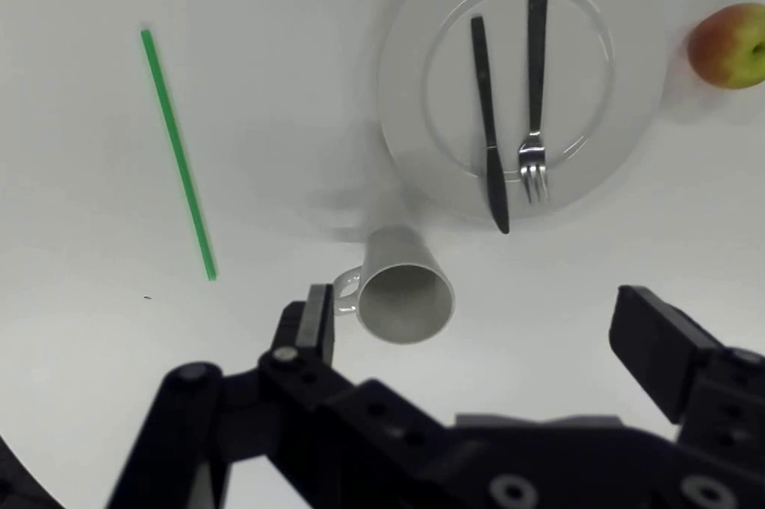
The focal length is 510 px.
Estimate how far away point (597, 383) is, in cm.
62.6
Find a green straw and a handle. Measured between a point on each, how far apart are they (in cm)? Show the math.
Green straw: at (146, 33), depth ~ 44.2 cm
Handle: at (345, 302), depth ~ 48.5 cm
Gap in the image plane ~ 29.2 cm
Depth gap = 48.5 - 44.2 = 4.3 cm
Straight-line distance = sqrt(gap in the image plane**2 + depth gap**2) = sqrt(29.2**2 + 4.3**2) = 29.5 cm
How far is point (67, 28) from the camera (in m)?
0.439
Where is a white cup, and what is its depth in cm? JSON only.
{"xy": [398, 301], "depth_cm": 50.2}
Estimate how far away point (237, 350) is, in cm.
59.3
